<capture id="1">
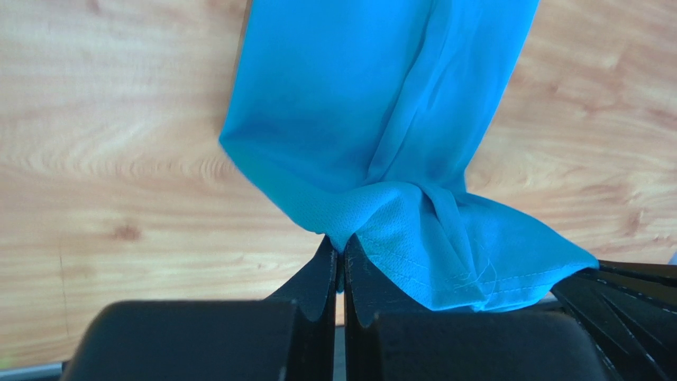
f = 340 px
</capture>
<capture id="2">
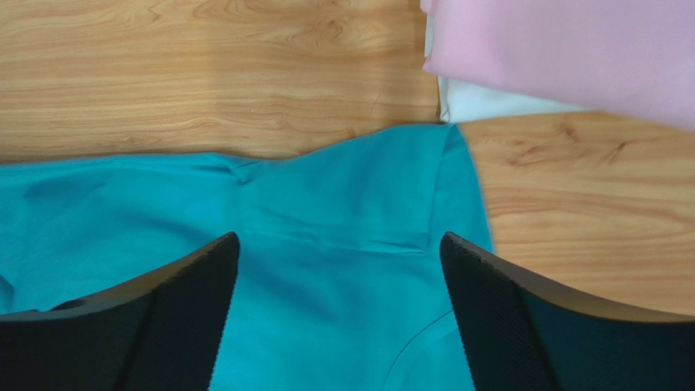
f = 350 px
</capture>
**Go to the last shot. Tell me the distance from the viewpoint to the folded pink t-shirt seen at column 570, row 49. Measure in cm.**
19.1

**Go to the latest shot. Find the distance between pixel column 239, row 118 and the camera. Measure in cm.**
27.0

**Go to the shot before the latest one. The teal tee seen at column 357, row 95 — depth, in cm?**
24.9

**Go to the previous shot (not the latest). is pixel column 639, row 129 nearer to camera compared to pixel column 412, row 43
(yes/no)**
no

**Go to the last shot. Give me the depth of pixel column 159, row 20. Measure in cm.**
25.9

